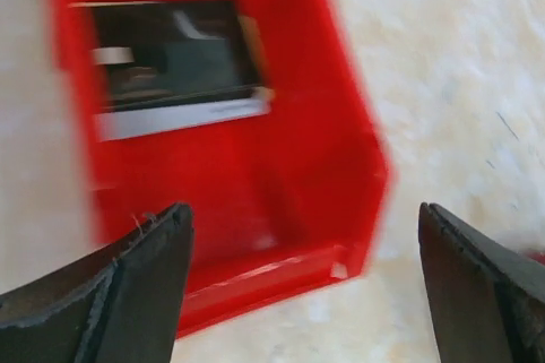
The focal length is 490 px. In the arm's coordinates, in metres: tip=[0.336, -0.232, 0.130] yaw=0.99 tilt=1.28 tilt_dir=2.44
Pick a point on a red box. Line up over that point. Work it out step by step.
Red box: pixel (277, 174)
Spot straight below the gripper: (224, 263)
Gap right in the picture ~ 0.029 m
Gap up in the picture ~ 0.052 m
Picture right, in the arm's axes = (cos(yaw), sin(yaw)) = (cos(0.99), sin(0.99)) = (0.549, 0.836)
Picture up, in the arm's axes = (-sin(yaw), cos(yaw)) = (-0.836, 0.549)
Move = gap right * picture right + gap up * picture up = 0.029 * (0.549, 0.836) + 0.052 * (-0.836, 0.549) = (-0.028, 0.053) m
New position = tip + move = (0.336, -0.232) + (-0.028, 0.053) = (0.308, -0.179) m
Distance to move = sqrt((-0.028)**2 + 0.053**2) = 0.060 m
Lined up before the move (within 0.02 m)? 0.060 >= 0.02, so no
